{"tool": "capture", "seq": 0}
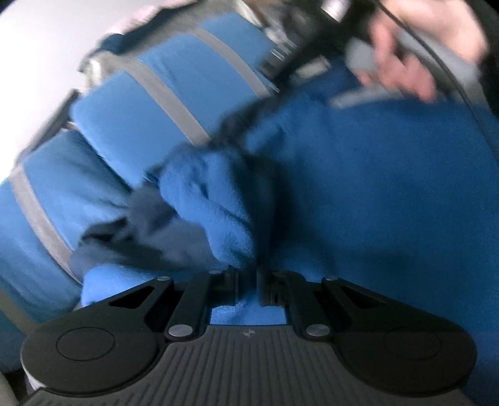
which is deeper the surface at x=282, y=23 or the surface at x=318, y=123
The surface at x=282, y=23
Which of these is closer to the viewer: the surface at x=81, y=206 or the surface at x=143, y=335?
The surface at x=143, y=335
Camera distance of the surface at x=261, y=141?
35.5 cm
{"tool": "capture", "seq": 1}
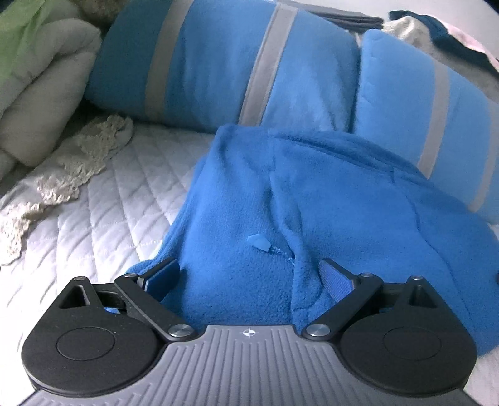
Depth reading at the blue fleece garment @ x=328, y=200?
20.2 cm
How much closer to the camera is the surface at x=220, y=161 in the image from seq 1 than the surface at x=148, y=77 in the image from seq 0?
21.1 cm
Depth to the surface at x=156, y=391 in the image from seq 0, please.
3.6 cm
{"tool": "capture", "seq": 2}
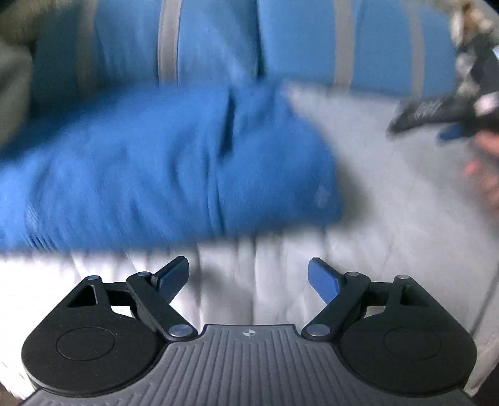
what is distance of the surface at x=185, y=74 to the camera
42.4 cm
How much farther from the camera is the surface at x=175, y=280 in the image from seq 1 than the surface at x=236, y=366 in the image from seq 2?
7.7 cm
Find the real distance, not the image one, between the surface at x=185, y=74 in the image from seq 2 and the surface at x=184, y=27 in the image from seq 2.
11.1 cm
